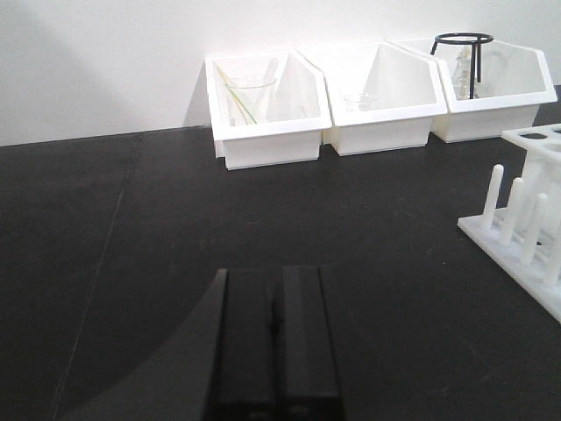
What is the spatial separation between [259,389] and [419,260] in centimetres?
35.2

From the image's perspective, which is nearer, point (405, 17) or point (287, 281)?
point (287, 281)

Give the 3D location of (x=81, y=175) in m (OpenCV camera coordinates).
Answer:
(-0.269, -0.023, 0.617)

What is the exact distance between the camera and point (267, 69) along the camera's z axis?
2.444 ft

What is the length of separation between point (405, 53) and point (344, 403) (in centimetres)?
67.8

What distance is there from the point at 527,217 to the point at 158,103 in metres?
0.589

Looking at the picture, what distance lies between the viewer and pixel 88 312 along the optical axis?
14.40 inches

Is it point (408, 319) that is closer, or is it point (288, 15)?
point (408, 319)

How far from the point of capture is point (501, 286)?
363mm

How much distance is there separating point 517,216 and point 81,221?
45.0 centimetres

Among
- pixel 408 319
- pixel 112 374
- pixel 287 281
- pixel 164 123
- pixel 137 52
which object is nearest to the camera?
pixel 287 281

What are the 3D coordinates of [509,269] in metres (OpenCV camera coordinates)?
(0.203, 0.066, 0.372)

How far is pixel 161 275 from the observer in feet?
1.327

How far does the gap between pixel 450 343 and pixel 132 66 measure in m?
0.629

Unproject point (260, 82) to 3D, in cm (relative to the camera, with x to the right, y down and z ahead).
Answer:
(-1.8, -19.1, 74.8)

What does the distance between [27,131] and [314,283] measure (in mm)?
778

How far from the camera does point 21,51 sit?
0.687m

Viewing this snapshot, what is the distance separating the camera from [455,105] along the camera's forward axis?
587 mm

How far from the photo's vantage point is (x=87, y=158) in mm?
674

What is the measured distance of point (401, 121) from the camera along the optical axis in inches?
23.51

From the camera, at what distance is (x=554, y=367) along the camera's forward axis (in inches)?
11.38

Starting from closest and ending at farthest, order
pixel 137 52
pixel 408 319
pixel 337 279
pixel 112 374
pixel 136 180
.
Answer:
pixel 112 374, pixel 408 319, pixel 337 279, pixel 136 180, pixel 137 52
